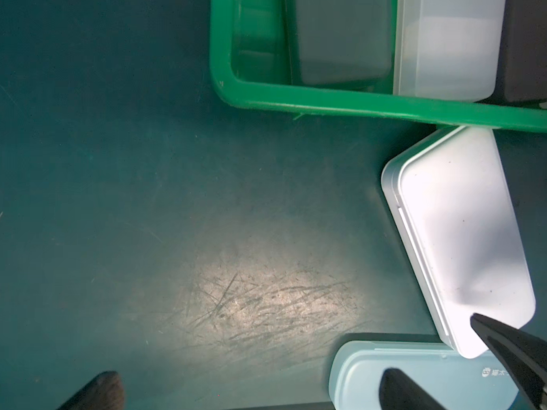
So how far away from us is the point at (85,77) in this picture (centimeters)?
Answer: 17.7
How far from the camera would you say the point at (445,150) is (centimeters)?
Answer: 22.1
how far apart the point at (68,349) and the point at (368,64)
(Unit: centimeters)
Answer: 31.5
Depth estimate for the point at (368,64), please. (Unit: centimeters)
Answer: 19.5
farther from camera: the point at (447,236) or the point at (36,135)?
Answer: point at (447,236)
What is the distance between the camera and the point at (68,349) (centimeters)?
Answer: 20.5
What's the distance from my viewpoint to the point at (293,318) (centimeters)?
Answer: 24.8
